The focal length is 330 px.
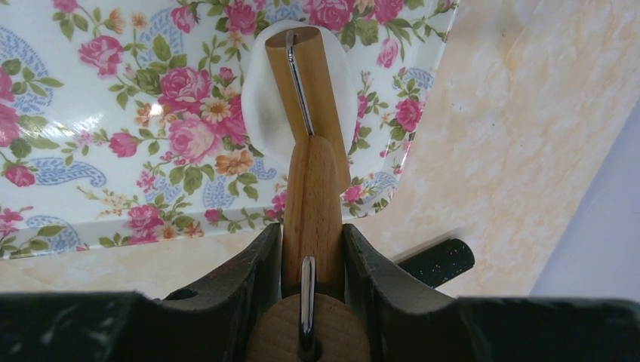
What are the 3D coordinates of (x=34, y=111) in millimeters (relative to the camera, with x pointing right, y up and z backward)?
(-145, 36, -164)

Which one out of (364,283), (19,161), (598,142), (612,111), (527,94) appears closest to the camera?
(364,283)

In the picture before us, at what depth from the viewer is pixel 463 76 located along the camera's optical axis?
10.66 inches

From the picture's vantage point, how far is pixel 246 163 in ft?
0.749

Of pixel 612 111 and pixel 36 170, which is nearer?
pixel 36 170

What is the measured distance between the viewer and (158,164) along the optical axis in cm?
20.4

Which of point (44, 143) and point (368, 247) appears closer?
point (368, 247)

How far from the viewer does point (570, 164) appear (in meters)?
0.424

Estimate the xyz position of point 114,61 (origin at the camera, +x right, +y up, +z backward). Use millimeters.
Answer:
(-106, 63, -166)

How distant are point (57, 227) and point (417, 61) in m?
0.266

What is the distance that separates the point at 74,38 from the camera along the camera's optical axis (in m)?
0.155

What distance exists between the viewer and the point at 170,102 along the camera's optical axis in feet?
0.613

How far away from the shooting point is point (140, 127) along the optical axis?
18.8 centimetres

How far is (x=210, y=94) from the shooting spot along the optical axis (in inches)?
7.61

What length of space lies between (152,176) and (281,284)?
0.163 m

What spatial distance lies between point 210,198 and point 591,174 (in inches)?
20.70

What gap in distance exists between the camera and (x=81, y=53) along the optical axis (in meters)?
0.159

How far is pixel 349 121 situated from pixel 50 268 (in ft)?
0.734

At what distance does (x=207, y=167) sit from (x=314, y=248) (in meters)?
0.128

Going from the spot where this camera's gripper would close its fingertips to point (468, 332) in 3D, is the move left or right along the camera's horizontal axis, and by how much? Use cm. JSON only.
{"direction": "right", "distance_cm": 1.9}

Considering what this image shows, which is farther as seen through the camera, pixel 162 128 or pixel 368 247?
pixel 162 128

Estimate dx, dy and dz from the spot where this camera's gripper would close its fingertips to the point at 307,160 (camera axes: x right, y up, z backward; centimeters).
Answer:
(-0.2, 3.1, -0.5)

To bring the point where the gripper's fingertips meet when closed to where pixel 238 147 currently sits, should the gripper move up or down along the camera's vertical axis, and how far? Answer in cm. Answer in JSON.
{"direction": "up", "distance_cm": 4.5}

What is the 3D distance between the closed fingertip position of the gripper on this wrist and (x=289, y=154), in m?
0.088

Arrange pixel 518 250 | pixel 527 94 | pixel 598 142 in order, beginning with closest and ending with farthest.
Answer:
1. pixel 527 94
2. pixel 598 142
3. pixel 518 250

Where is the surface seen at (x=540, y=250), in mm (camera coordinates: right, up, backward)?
(364, -110, -535)

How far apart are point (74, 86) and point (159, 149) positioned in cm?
5.2
